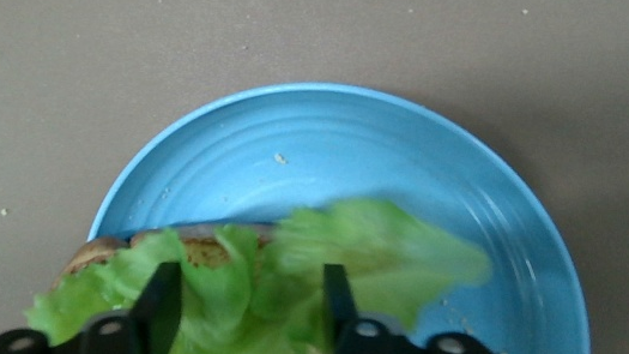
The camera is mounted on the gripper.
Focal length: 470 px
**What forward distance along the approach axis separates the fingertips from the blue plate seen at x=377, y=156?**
2.7 centimetres

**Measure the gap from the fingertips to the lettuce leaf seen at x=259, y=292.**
0.8 centimetres

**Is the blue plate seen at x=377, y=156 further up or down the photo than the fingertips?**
up

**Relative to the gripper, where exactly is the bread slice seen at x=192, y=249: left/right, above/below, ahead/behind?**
left by 2.0 centimetres, up by 1.8 centimetres, back by 0.7 centimetres

